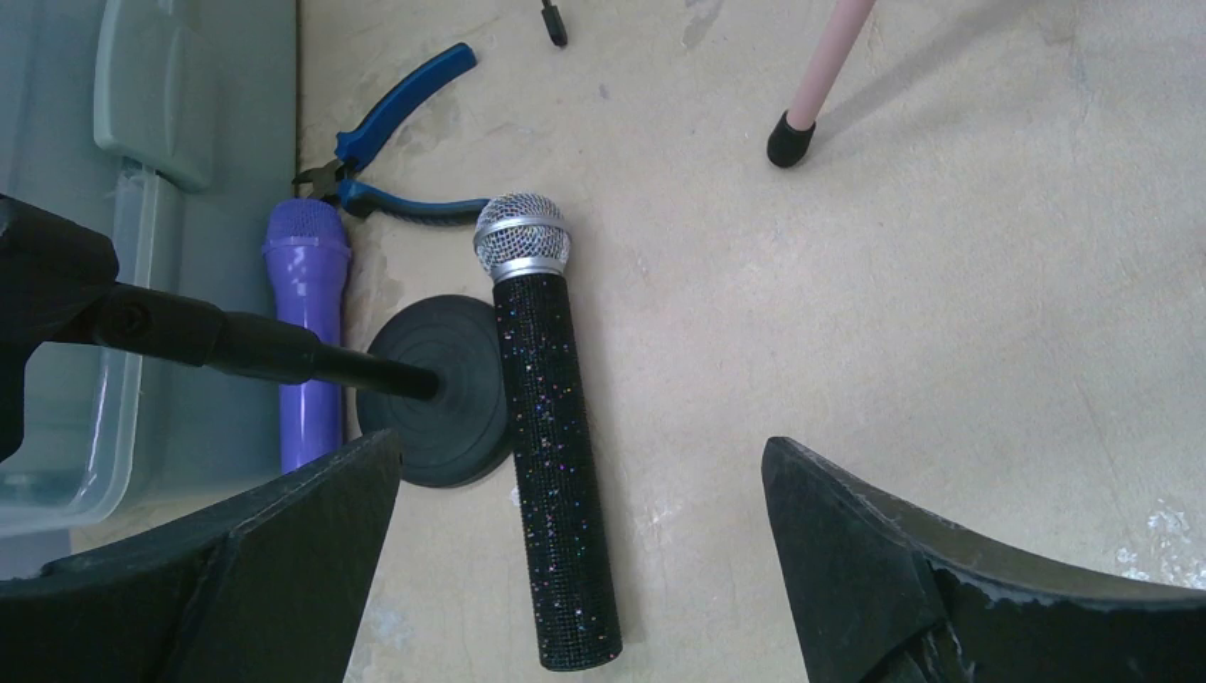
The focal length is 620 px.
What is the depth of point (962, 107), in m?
0.295
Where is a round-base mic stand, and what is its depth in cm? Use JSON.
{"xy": [424, 376], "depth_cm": 32.8}
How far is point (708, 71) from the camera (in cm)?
34.2
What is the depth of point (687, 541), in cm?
29.6
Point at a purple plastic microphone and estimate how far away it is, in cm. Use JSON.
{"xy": [307, 255], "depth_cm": 35.6}
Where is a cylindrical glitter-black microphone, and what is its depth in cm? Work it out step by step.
Pixel: (521, 238)
Edge pixels: (512, 437), (586, 425)
Apparent size = √((586 − 512)² + (437 − 425)²) = 75 px
Physical size ≈ 3.6 cm
Distance = focal length × physical size / apparent size = 620 × 3.6 / 75 = 29.8 cm
